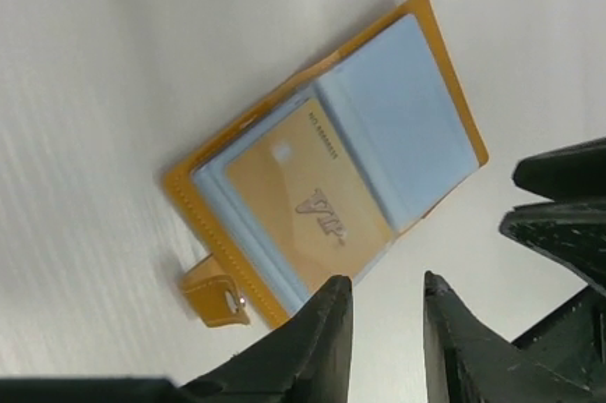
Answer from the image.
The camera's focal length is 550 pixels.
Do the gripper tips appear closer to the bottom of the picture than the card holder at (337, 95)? Yes.
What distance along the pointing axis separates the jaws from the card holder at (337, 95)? 12.6 centimetres.
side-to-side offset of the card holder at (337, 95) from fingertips 2.3 centimetres to the left.
